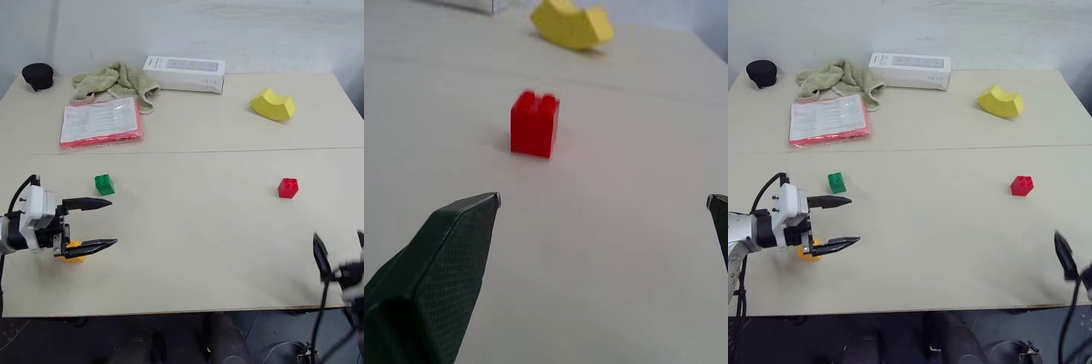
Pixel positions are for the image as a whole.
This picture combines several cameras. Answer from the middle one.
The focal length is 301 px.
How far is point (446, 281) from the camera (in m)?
0.065
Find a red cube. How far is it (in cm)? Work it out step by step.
Pixel: (534, 124)
Edges: (528, 153), (537, 94)
Span in the image = sqrt((537 - 528)^2 + (153 - 94)^2) = 60 px
True span: about 4.8 cm
Distance from the camera = focal length * true span / span in the image = 301 * 4.8 / 60 = 24.1 cm
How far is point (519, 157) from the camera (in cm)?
22.7
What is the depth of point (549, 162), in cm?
22.7
